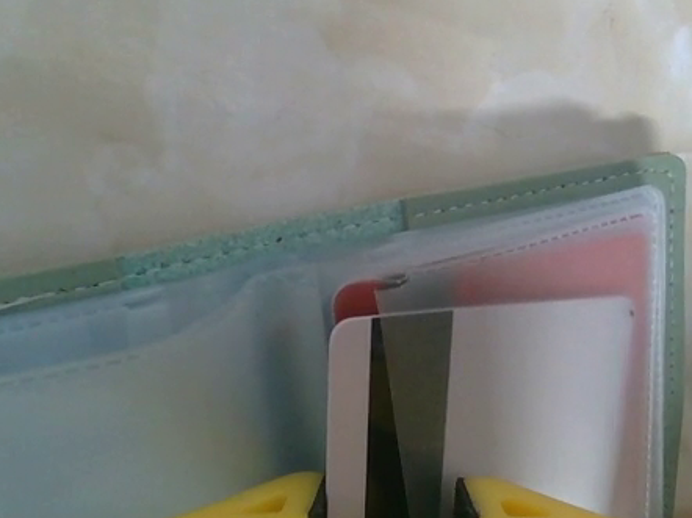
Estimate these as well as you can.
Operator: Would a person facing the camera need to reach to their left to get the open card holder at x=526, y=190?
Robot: yes
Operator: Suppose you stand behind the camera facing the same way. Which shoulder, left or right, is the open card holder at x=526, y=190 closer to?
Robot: right
